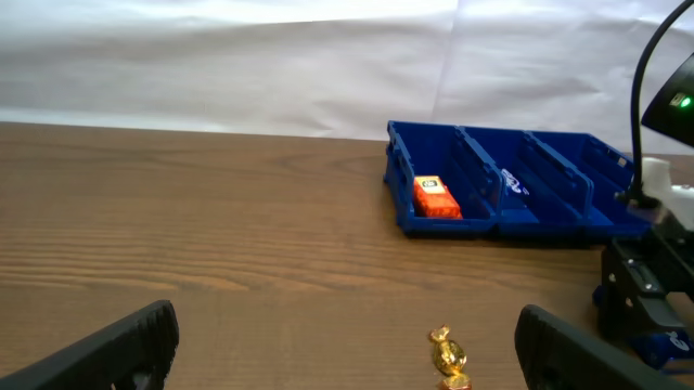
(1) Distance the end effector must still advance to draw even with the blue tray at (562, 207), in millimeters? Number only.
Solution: 296
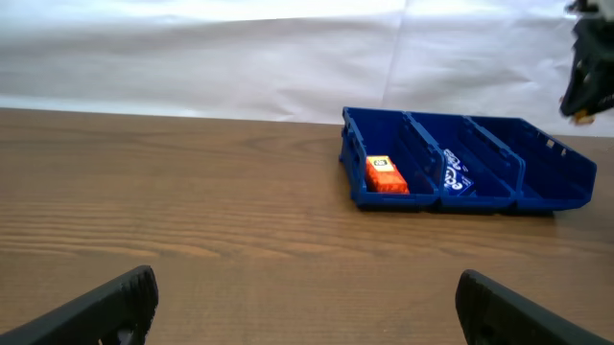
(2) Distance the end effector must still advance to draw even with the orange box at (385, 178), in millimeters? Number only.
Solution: 274
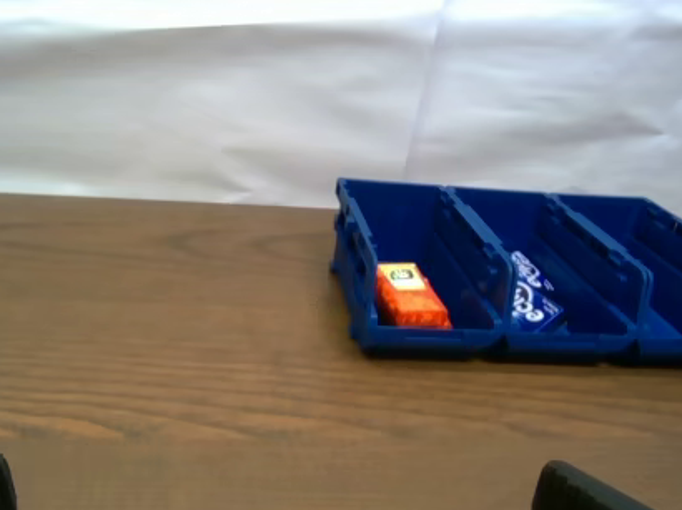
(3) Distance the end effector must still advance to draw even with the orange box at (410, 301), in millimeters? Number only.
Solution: 275
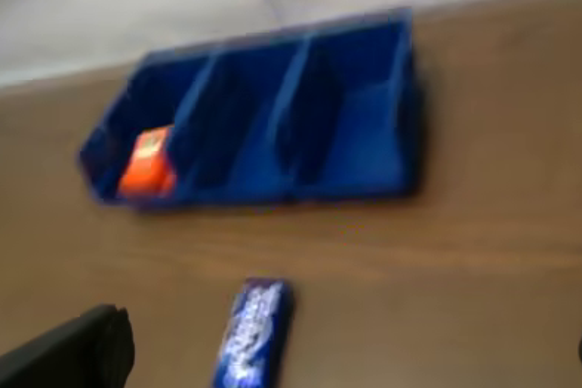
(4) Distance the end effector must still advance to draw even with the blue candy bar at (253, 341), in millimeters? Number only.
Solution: 152
